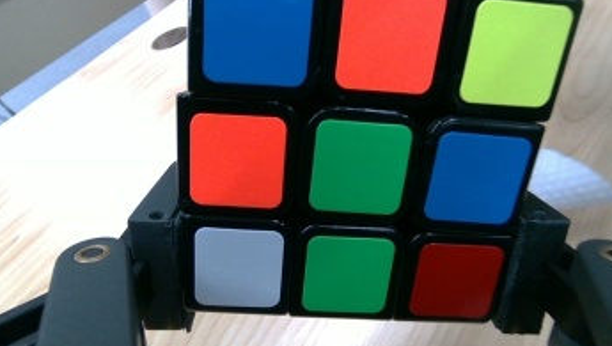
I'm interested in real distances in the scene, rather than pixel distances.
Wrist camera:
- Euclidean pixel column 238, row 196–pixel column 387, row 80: 3 centimeters
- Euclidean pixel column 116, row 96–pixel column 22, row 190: 12 centimeters
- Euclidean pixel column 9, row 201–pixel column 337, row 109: 33 centimeters
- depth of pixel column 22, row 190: 30 centimeters
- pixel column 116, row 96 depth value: 37 centimeters
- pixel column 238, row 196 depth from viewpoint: 7 centimeters
